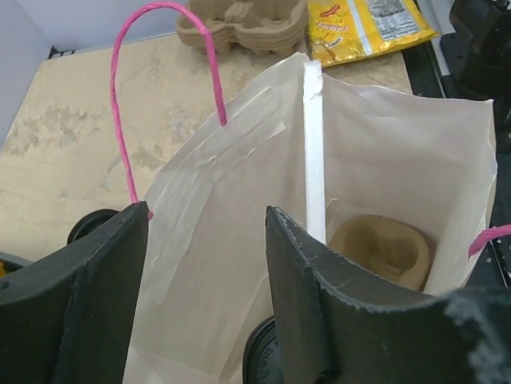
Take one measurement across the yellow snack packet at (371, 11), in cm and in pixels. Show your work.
True span ≈ 15.7 cm
Opposite edges: (308, 28), (412, 1)
Span in the image = √((412 − 308)² + (28 − 1)²) = 107 px
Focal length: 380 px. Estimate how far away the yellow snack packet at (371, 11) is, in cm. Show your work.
Depth = focal length × true span ÷ span in the image = 380 × 15.7 ÷ 107 = 55.8 cm
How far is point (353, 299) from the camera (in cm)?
6.3
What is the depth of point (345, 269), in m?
0.087
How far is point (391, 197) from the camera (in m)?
0.333
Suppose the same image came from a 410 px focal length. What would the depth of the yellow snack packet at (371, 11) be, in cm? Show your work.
Depth = focal length × true span ÷ span in the image = 410 × 15.7 ÷ 107 = 60.2 cm
